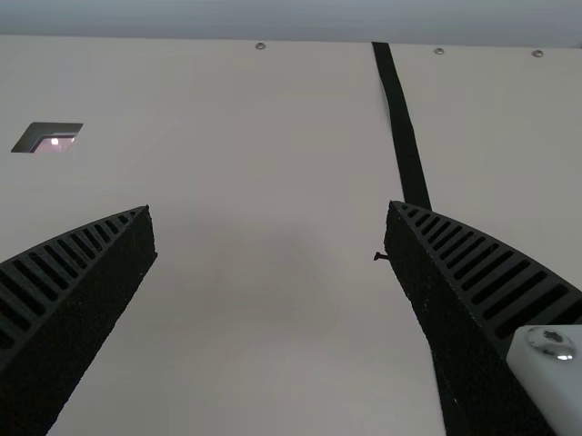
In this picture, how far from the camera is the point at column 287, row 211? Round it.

Approx. 34 centimetres

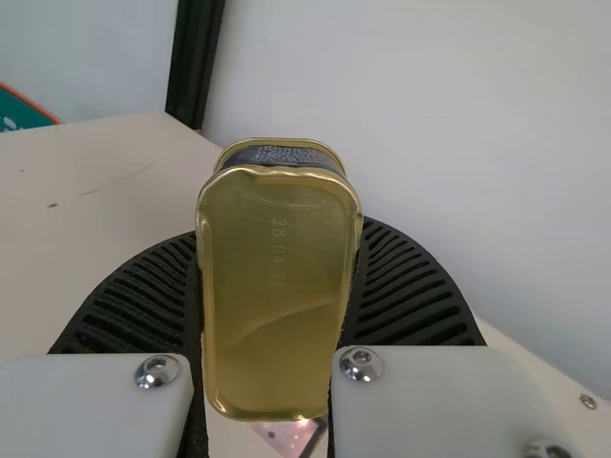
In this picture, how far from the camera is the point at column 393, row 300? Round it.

Approx. 8 centimetres

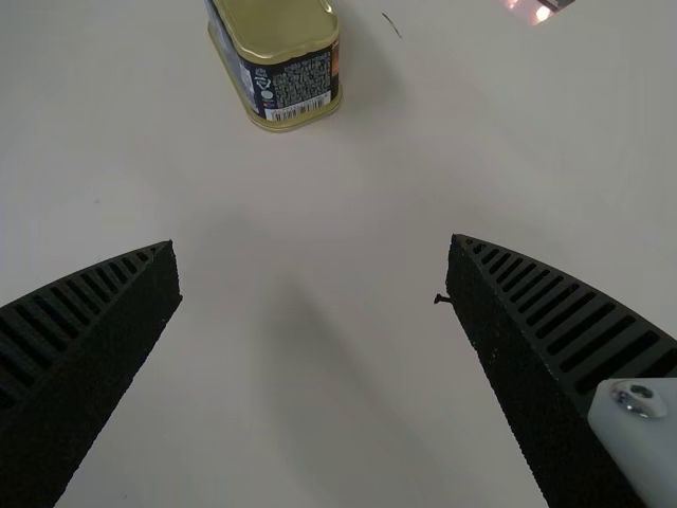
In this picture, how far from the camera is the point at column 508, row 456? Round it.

Approx. 18 centimetres

